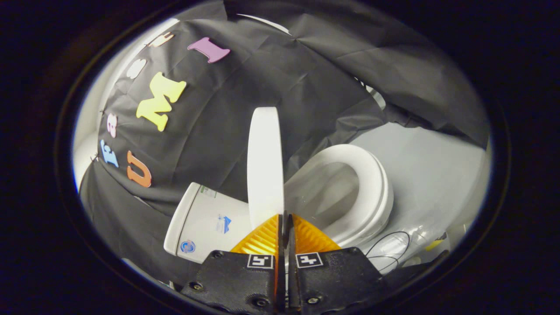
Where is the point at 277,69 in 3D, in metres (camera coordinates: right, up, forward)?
(-0.045, 0.713, 0.783)

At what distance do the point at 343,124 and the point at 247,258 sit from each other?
3.682 ft

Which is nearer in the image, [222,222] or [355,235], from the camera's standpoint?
[355,235]

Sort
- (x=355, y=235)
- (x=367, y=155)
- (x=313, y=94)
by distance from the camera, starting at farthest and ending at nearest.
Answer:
(x=313, y=94) → (x=367, y=155) → (x=355, y=235)

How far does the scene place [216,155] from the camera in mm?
931

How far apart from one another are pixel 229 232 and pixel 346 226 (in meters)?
0.370

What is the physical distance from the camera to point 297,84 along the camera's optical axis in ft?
2.826

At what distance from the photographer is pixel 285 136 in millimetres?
1037

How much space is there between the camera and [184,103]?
671mm

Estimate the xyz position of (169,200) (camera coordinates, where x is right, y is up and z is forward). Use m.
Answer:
(-1.018, -0.418, 0.881)

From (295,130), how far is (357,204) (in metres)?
0.853

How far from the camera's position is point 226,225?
0.407 meters

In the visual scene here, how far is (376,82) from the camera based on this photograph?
0.506m

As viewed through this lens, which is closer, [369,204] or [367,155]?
[369,204]

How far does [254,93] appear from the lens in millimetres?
855

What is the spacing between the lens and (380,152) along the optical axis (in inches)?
27.64

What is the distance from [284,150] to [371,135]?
2.222 ft
